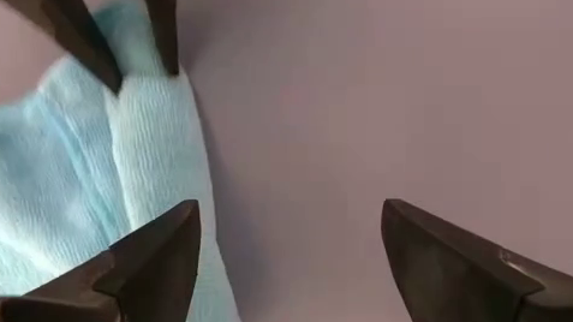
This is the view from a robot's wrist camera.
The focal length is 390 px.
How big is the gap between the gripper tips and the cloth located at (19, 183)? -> around 13 centimeters
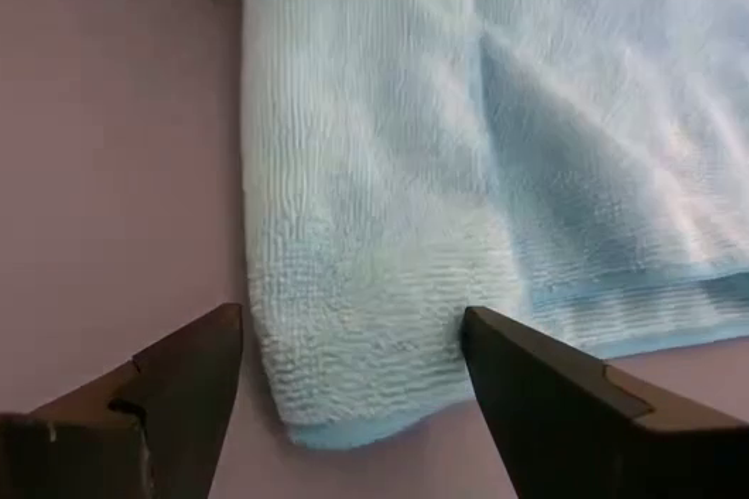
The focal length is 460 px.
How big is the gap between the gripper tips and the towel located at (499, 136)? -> around 8 centimeters
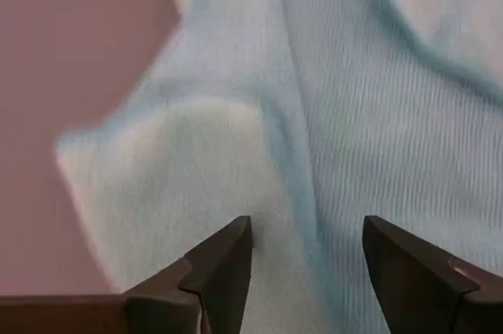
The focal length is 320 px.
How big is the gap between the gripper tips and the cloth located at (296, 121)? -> around 5 centimeters
